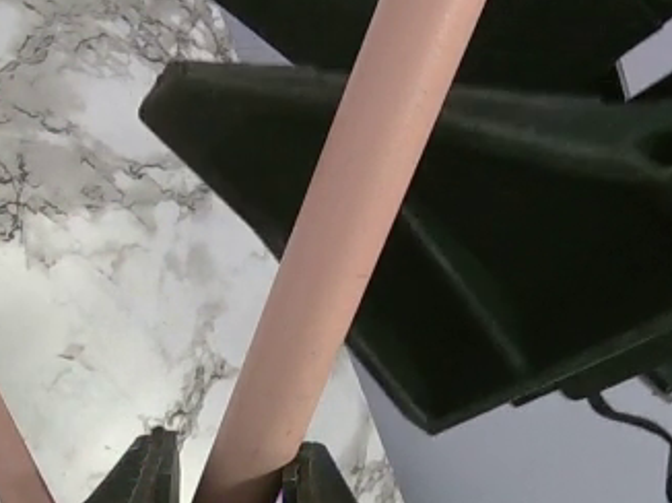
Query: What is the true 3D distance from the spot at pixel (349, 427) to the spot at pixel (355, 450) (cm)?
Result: ~1.6 centimeters
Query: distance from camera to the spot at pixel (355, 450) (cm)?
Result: ~51.9 centimeters
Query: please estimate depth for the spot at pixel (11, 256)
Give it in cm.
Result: ~27.7 centimeters
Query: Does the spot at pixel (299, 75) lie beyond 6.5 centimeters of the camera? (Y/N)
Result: Y
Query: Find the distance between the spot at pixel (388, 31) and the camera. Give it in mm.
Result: ~111 millimeters
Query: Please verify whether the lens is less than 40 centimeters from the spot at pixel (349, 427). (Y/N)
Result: N
